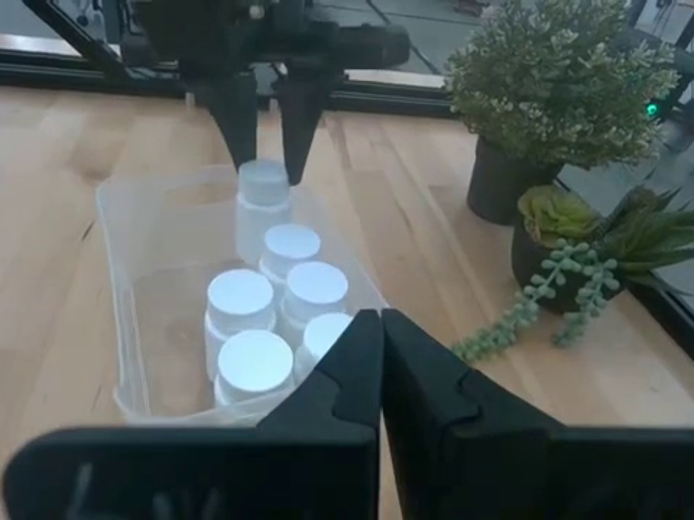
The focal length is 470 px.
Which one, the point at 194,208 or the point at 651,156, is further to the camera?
the point at 651,156

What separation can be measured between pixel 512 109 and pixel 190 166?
317mm

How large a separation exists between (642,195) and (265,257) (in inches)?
10.87

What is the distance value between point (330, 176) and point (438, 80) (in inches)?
14.51

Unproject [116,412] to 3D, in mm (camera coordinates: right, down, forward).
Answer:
(-134, 88, 267)

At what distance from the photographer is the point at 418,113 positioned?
694 millimetres

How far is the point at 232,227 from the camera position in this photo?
36.9 cm

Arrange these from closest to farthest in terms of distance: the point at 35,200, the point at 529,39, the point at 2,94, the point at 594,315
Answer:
the point at 594,315 < the point at 529,39 < the point at 35,200 < the point at 2,94

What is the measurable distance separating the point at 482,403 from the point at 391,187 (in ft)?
1.542

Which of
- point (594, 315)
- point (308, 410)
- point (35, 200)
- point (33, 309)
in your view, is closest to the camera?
point (308, 410)

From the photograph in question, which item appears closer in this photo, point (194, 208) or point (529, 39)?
point (194, 208)

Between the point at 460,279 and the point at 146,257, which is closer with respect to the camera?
the point at 146,257

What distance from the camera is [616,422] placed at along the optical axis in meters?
0.321

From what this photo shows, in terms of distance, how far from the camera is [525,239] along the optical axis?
0.388 m

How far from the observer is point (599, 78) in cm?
36.3

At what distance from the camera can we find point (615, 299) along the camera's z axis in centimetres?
42.7

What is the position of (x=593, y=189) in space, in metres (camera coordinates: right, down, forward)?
(0.222, -0.063, 0.427)

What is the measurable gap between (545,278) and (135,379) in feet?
0.979

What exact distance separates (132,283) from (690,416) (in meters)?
0.415

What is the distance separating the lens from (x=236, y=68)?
29.3 centimetres

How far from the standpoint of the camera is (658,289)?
1.362 feet

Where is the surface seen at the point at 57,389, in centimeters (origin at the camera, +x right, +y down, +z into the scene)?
(-17.1, 7.6, 27.1)

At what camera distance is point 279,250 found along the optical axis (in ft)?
0.950
